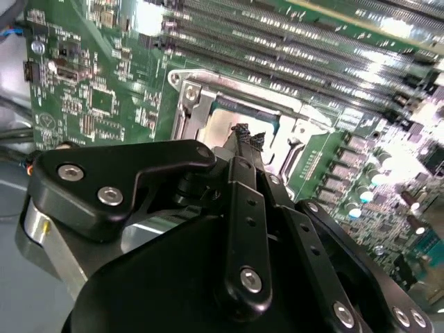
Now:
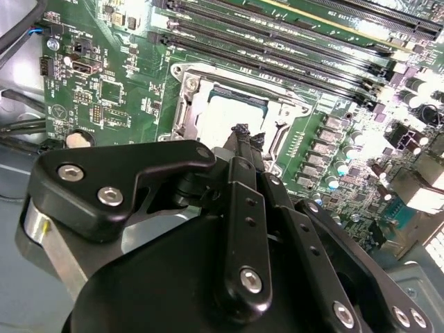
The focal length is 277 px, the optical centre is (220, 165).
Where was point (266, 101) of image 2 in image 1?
[278, 116]
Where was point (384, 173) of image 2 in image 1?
[417, 203]
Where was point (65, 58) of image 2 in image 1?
[50, 64]
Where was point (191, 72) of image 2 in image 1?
[190, 81]
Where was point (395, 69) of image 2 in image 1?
[437, 81]
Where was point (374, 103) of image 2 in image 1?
[410, 122]
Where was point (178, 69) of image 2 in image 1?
[176, 76]
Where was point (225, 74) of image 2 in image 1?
[230, 84]
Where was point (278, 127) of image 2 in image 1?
[291, 145]
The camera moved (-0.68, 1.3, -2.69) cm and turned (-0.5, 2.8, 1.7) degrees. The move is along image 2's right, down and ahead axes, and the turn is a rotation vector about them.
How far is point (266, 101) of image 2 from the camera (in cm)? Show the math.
Same point in image 1: (278, 116)
Lens distortion: small
Without the rotation = (278, 116) rotated by (0.5, -2.8, -1.7) degrees = (263, 112)
Disparity in y = 112 - 101 = 11 px
Pixels from centre = 112 - 165 = -53 px
Depth = (focal length * move down - pixels from centre * move ahead) / disparity = (277 * 1.3 - (-53) * (-2.69)) / 11 = (360.1 - 142.57) / 11 = 217.53 / 11 = 19.8 cm
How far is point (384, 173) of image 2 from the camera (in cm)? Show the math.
Same point in image 1: (417, 203)
Lens distortion: small
Without the rotation = (417, 203) rotated by (0.5, -2.8, -1.7) degrees = (398, 194)
Disparity in y = 194 - 173 = 21 px
Pixels from centre = 194 - 165 = 29 px
Depth = (focal length * move down - pixels from centre * move ahead) / disparity = (277 * 1.3 - 29 * (-2.69)) / 21 = (360.1 - (-78.01)) / 21 = 438.11 / 21 = 20.9 cm
